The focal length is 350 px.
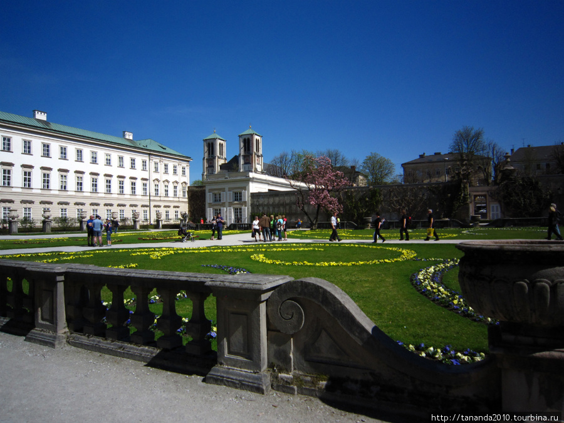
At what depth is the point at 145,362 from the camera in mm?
3777

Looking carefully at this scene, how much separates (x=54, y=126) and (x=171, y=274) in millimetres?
59298

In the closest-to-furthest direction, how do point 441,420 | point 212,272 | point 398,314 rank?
point 441,420
point 398,314
point 212,272

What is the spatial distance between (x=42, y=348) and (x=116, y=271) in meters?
1.46

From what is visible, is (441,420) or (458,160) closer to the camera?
(441,420)

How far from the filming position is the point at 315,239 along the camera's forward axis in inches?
877

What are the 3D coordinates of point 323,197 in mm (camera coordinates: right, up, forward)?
(4648, 1538, 38938)

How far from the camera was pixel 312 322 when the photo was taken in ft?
9.57

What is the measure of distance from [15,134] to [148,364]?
54894 mm

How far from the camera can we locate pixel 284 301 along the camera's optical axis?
9.77ft

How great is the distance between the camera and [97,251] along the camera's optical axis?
16.7 m

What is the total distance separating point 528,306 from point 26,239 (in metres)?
31.6

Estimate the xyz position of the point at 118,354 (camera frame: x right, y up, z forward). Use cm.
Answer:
(-186, -163, 398)

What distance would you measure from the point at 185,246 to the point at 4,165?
40.5 meters

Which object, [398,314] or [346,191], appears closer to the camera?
[398,314]

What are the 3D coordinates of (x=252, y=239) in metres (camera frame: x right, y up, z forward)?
(-2.20, -2.04, 25.83)

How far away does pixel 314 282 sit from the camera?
2.86 metres

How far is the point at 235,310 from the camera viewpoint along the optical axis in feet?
10.3

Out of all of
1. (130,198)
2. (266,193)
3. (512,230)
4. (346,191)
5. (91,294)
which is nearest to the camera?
(91,294)

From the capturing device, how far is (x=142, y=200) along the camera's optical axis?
61.2m

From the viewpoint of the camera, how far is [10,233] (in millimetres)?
37312

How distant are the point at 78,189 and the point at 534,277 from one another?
6033 cm
